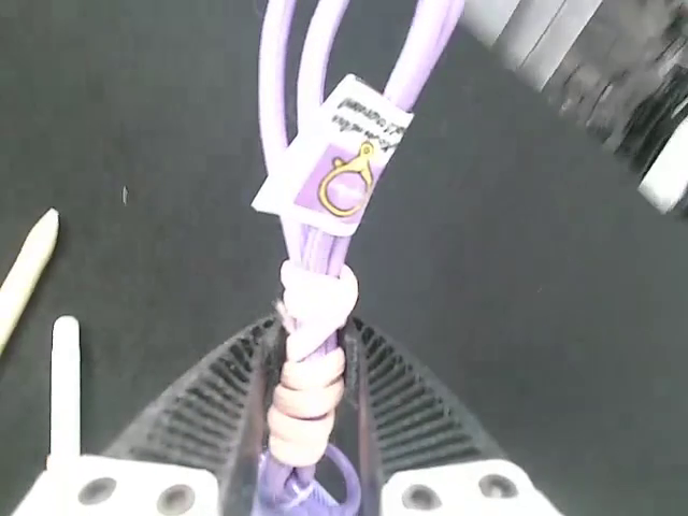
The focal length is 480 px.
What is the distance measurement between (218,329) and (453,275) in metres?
0.135

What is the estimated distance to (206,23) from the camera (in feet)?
0.883

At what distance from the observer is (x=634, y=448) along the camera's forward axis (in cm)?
29.2

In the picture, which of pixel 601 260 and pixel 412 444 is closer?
pixel 412 444

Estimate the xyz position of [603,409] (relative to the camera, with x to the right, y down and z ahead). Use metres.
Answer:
(0.150, 0.090, 0.291)

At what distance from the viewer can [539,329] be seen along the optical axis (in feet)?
0.950

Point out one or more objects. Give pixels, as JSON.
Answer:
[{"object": "small paper tag", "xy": [338, 160]}]

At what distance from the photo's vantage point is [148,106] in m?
0.259

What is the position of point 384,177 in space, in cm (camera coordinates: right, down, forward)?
(1.8, -4.7, 28.1)

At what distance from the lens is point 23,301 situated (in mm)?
235

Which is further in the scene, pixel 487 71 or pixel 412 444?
pixel 487 71

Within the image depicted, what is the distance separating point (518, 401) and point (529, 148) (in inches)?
6.01

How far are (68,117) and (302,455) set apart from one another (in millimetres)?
221

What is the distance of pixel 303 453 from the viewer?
0.417 feet

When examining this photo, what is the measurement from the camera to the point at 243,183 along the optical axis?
26.5 cm

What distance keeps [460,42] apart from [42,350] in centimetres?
28.9

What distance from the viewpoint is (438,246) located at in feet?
0.929
